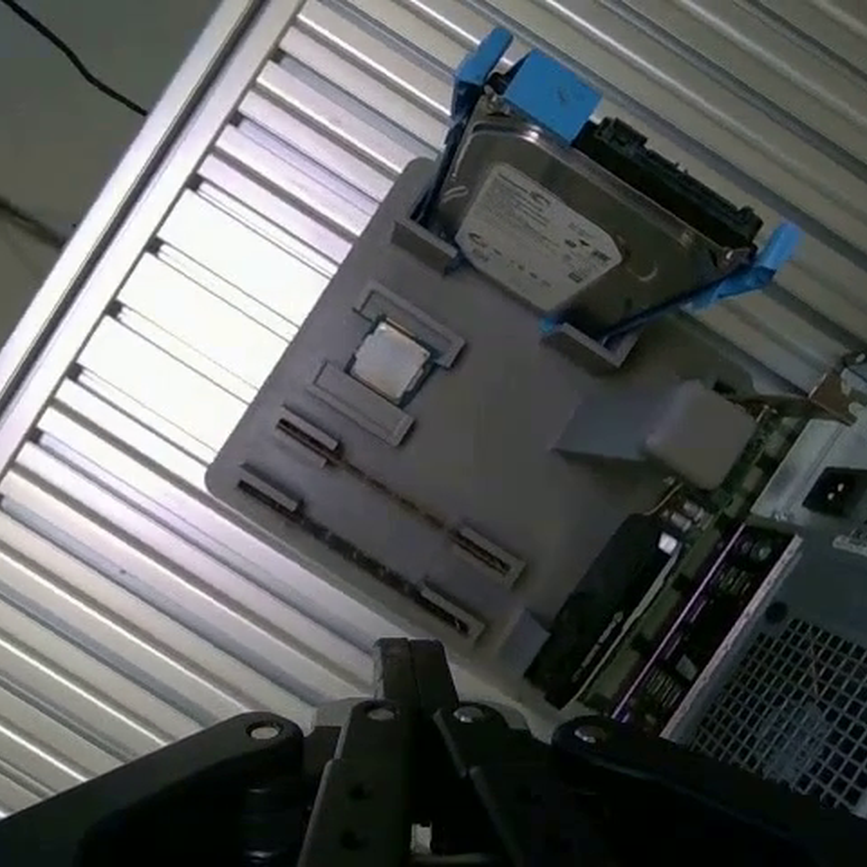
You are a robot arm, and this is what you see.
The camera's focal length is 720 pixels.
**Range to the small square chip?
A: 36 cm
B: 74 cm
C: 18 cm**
A

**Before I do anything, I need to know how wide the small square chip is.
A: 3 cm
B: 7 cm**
A

